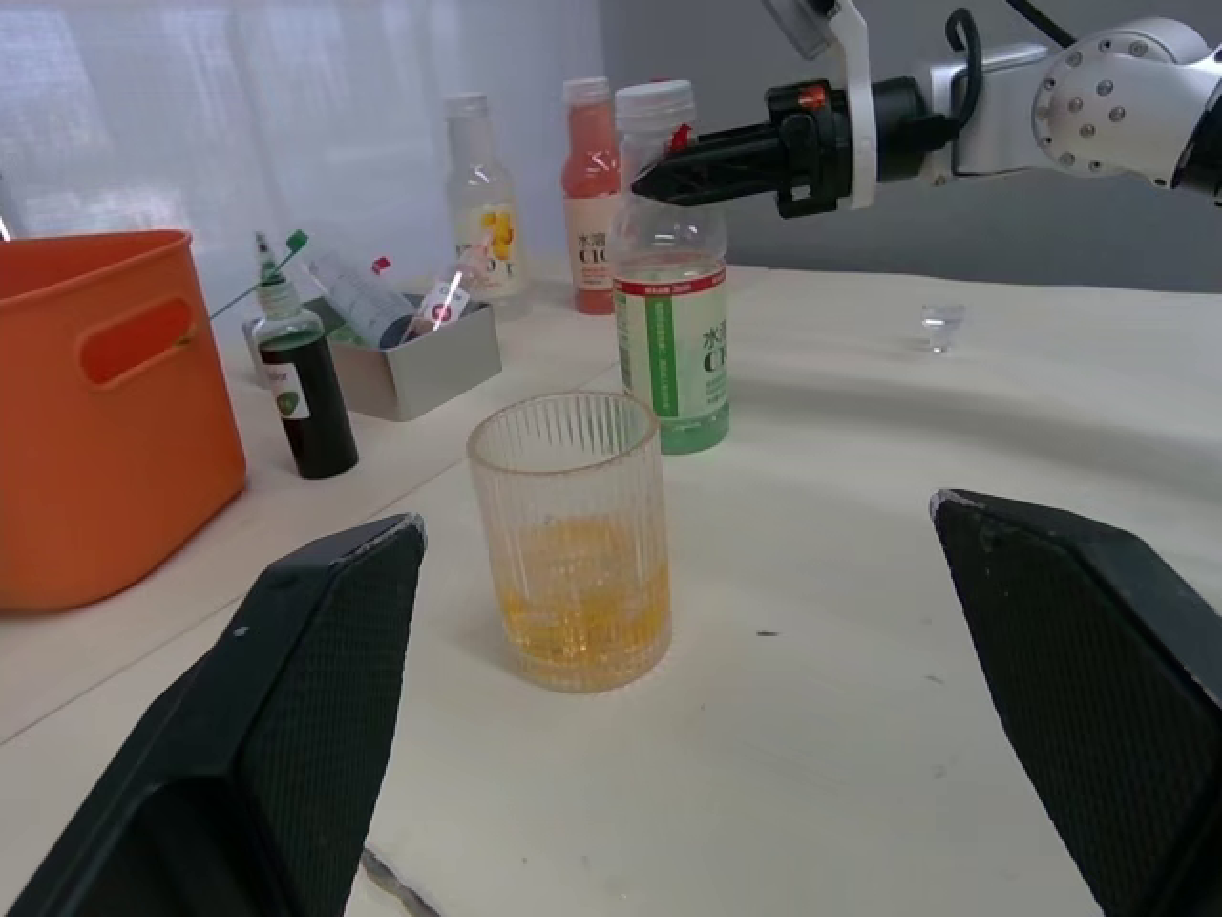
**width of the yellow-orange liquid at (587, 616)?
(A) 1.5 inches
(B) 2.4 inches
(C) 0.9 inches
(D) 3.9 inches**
(B) 2.4 inches

